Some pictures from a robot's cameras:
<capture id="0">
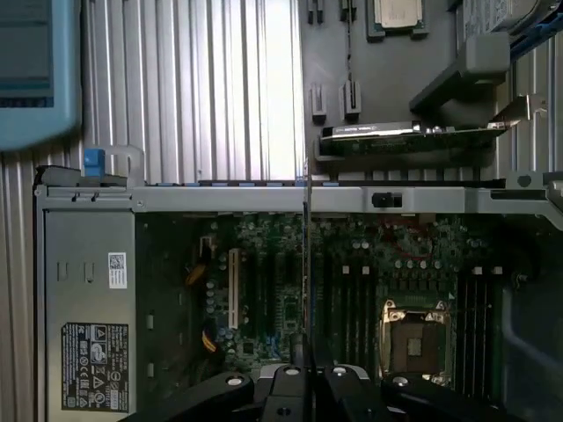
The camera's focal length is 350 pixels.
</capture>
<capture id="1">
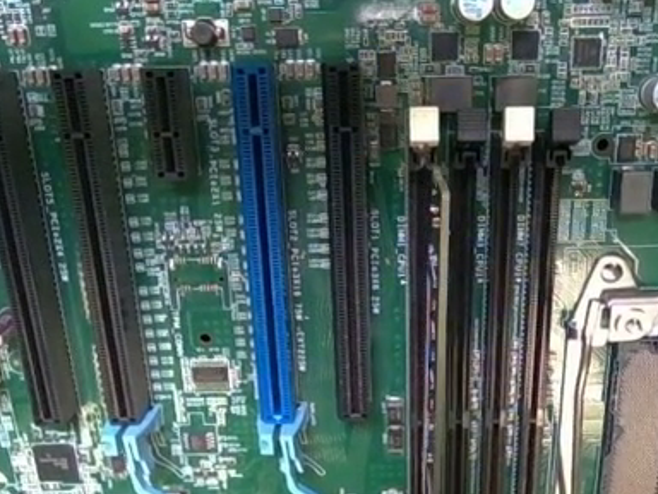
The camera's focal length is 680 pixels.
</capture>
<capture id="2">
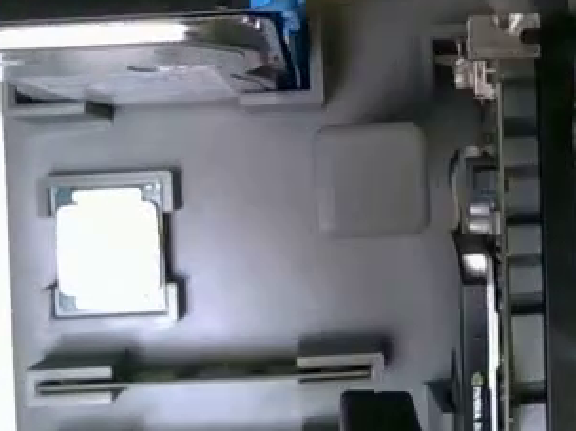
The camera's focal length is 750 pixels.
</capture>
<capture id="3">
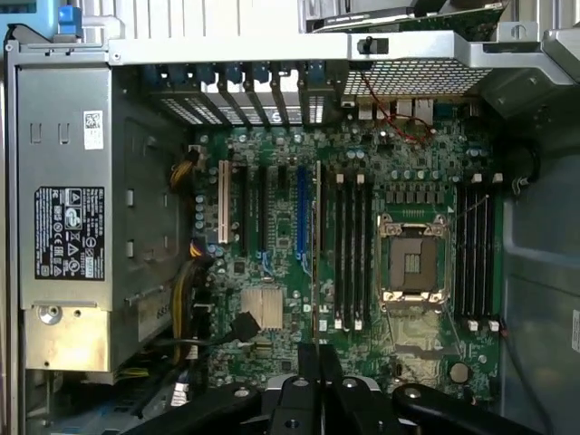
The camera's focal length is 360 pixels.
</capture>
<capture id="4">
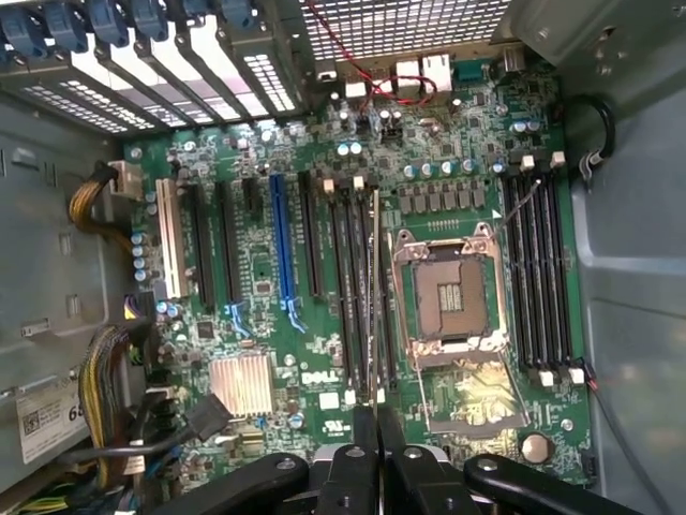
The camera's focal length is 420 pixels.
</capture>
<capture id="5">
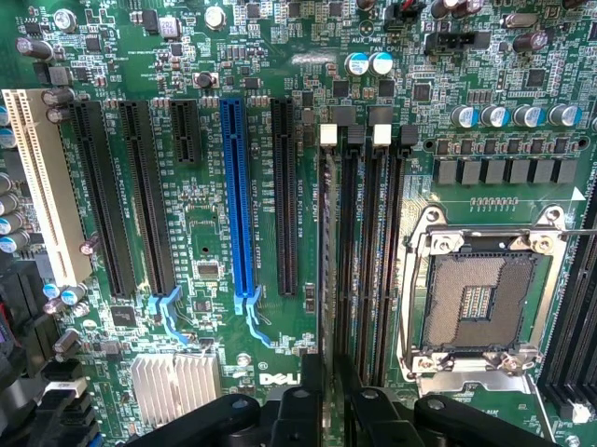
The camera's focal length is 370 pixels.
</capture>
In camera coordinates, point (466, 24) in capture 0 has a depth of 13.8 inches.
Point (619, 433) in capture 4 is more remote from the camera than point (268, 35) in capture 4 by 2.7 inches.
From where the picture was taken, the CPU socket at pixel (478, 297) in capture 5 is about 7.3 inches away.
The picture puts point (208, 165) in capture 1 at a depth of 6.7 inches.
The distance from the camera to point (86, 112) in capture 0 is 16.1 inches.
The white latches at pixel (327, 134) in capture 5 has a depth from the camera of 5.5 inches.
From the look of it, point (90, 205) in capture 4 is 9.9 inches from the camera.
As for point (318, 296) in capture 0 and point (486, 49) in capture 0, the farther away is point (318, 296) in capture 0.
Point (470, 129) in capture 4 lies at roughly 11.8 inches from the camera.
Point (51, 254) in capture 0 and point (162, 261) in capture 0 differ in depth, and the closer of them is point (51, 254) in capture 0.
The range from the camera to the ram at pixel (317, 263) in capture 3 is 14.8 inches.
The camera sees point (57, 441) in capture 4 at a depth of 9.4 inches.
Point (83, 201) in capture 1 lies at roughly 6.5 inches from the camera.
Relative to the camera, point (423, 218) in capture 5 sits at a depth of 6.7 inches.
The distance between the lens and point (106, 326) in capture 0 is 9.6 inches.
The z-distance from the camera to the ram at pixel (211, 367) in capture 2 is 13.2 inches.
